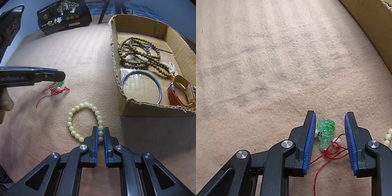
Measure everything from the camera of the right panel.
Point x=257, y=94 appears at a camera distance of 139 mm.
Point x=215, y=167 sits 117 mm from the camera.
As far as I can tell, point x=280, y=74 is 146 mm from the camera.
Point x=270, y=35 lies at roughly 155 mm from the camera.
